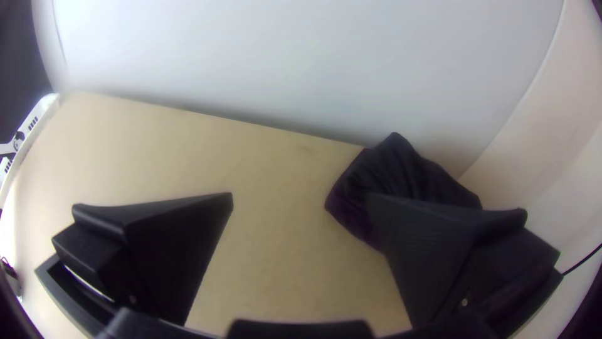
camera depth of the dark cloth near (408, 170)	29.1 cm.
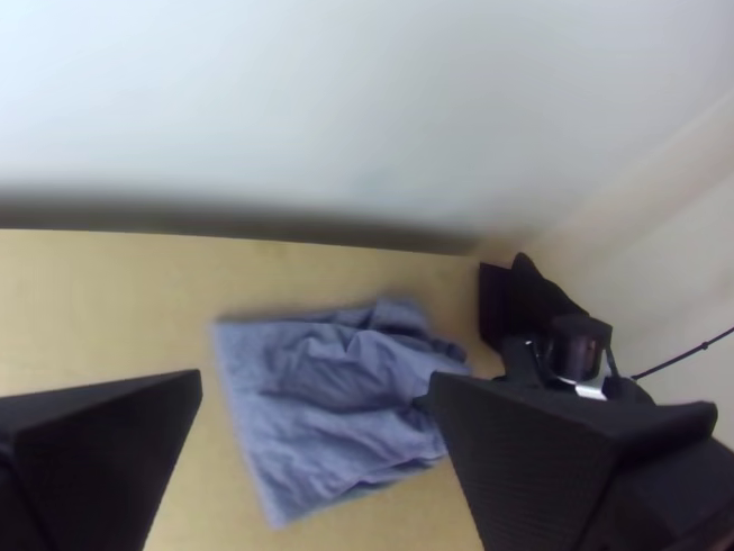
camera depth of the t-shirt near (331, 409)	40.7 cm.
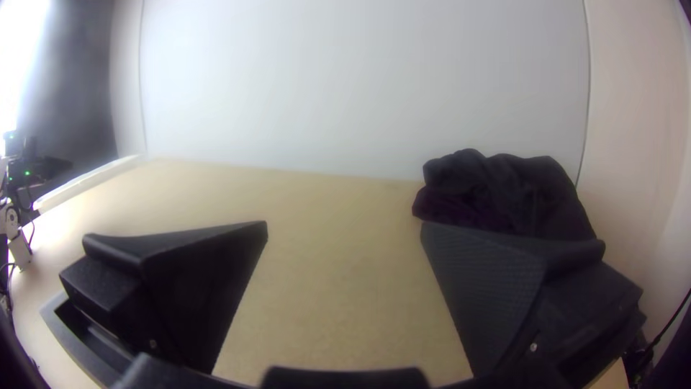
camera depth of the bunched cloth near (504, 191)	28.1 cm.
